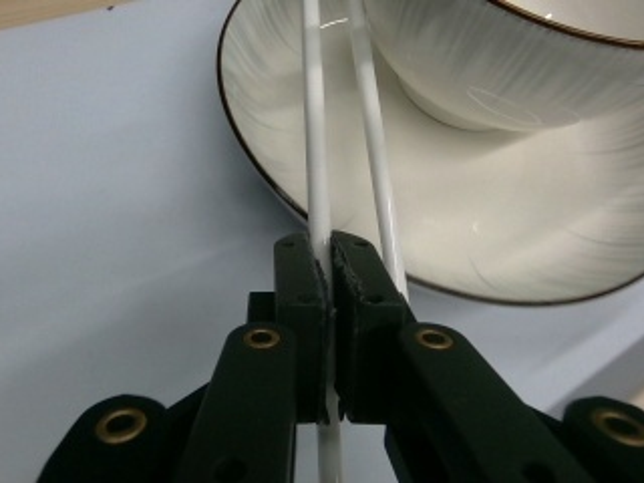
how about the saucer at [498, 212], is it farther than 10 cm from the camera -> yes
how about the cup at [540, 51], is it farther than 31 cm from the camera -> no
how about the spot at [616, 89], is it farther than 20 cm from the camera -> no
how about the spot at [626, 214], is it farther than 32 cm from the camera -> no
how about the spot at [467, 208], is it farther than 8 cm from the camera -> yes
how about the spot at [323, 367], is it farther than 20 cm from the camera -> no
